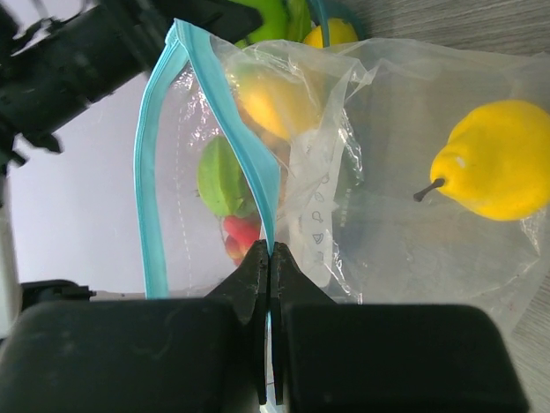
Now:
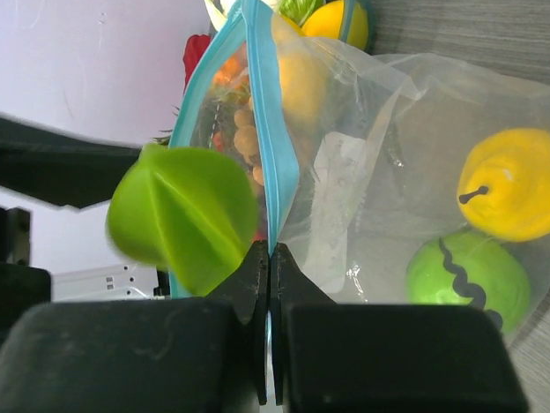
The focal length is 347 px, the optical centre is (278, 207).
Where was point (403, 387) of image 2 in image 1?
on the gripper
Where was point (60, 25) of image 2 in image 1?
[117, 112]
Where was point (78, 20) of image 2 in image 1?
[130, 105]
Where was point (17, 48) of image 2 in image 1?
[89, 140]
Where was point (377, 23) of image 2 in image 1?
[369, 31]
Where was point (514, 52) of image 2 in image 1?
[504, 16]
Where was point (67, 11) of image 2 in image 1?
[121, 100]
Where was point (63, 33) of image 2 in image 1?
[120, 119]
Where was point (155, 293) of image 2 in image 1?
hidden
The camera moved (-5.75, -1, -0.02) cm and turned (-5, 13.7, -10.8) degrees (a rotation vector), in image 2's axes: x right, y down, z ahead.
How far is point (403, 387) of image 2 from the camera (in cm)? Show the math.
Same point in image 1: it moves with the camera, so can't triangulate
Depth ≈ 3.0 cm
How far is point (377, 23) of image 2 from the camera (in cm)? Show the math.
Same point in image 1: (369, 31)
Lens distortion: small
With the camera's turn undone = (369, 31) rotated by (5, -13.7, 10.8) degrees = (321, 13)
Disparity in x = 321 - 377 = -56 px
Pixels from centre = 321 - 278 = 43 px
Depth = (focal length * move right - pixels from centre * move ahead) / disparity = (347 * (-5.75) - 43 * (-0.02)) / (-56) = (-1995.25 - (-0.86)) / (-56) = -1994.39 / (-56) = 35.6 cm
